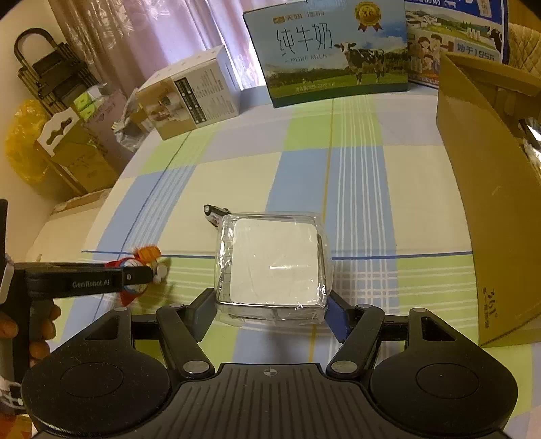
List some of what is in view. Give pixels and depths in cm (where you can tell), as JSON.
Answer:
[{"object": "open cardboard box", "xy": [490, 203]}, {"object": "car", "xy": [213, 213], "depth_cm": 28.8}, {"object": "clear plastic box", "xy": [274, 263]}]

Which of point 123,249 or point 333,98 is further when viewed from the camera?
point 333,98

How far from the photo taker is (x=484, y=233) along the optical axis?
0.168 meters

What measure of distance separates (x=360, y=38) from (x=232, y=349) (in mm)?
487

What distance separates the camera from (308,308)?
0.375ft

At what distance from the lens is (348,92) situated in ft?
1.331

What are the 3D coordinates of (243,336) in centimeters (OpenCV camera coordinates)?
(-2.4, 9.5, 22.2)

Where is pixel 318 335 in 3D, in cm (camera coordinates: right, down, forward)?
(4.3, 8.7, 20.5)

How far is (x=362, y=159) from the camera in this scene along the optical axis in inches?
12.24

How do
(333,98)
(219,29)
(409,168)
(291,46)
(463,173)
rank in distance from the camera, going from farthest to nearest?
(219,29)
(333,98)
(291,46)
(409,168)
(463,173)

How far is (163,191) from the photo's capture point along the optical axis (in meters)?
0.388

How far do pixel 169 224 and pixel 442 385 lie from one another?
351mm

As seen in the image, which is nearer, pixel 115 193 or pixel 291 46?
pixel 291 46

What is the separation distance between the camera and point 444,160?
0.880 feet

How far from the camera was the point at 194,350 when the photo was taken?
6.5 cm

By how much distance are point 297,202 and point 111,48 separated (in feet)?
5.662

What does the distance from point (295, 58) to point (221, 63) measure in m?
0.139

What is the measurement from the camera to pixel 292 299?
11.7cm
